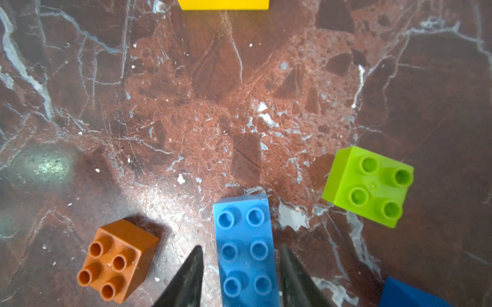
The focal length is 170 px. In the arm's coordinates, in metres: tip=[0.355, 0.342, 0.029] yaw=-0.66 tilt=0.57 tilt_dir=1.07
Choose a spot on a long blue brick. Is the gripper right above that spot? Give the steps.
Long blue brick: pixel (246, 249)
Where the gripper would land: (241, 253)
Offset right in the picture ≈ 0.003 m
Offset up in the picture ≈ 0.002 m
Picture right, in the arm's axes = (cos(yaw), sin(yaw)) = (cos(-0.66), sin(-0.66)) = (0.790, -0.613)
Picture up, in the arm's axes = (-sin(yaw), cos(yaw)) = (0.613, 0.790)
Move = offset right · picture right + offset up · picture up = 0.003 · (0.790, -0.613) + 0.002 · (0.613, 0.790) = (0.004, 0.000) m
New position = tip + move = (0.355, 0.342) + (0.004, 0.000) = (0.359, 0.342) m
Distance to move = √(0.004² + 0.000²) = 0.004 m
Lined up (within 0.02 m)? 0.004 < 0.02, so yes
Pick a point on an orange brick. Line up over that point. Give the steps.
Orange brick: pixel (117, 259)
Where the gripper would land: (241, 253)
Offset right in the picture ≈ -0.073 m
Offset up in the picture ≈ -0.007 m
Picture right, in the arm's axes = (cos(yaw), sin(yaw)) = (cos(-0.66), sin(-0.66)) = (0.790, -0.613)
Picture up, in the arm's axes = (-sin(yaw), cos(yaw)) = (0.613, 0.790)
Move = offset right · picture right + offset up · picture up = -0.073 · (0.790, -0.613) + (-0.007) · (0.613, 0.790) = (-0.062, 0.039) m
New position = tip + move = (0.355, 0.342) + (-0.062, 0.039) = (0.293, 0.381) m
Distance to move = √((-0.062)² + 0.039²) = 0.073 m
Lined up before the move (within 0.02 m)? 0.073 ≥ 0.02, so no
